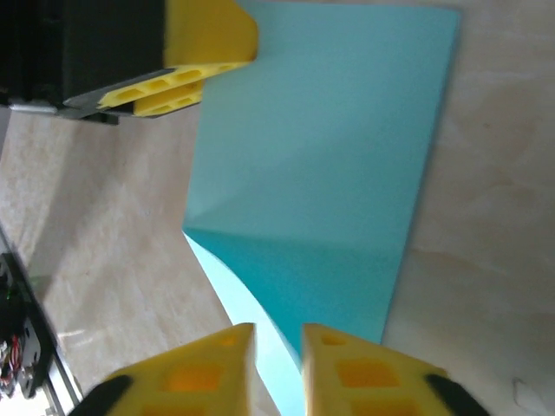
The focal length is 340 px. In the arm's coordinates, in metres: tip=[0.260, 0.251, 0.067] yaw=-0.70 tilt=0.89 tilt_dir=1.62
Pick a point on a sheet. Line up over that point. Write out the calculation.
Sheet: at (329, 156)
Where the gripper would land: (366, 317)
Gap right in the image ≈ -0.007 m
Gap up in the image ≈ 0.064 m
Image right, in the arm's axes = (cos(yaw), sin(yaw)) = (cos(-0.70), sin(-0.70)) = (0.765, -0.644)
Image up, in the arm's axes = (-sin(yaw), cos(yaw)) = (0.644, 0.765)
Move = gap right × image right + gap up × image up = -0.007 × (0.765, -0.644) + 0.064 × (0.644, 0.765) = (0.036, 0.053) m
New position = tip + move = (0.260, 0.251) + (0.036, 0.053) = (0.296, 0.304) m
Length of the move = √(0.036² + 0.053²) = 0.064 m
Lined up to begin with (within 0.02 m)? 0.064 ≥ 0.02, so no
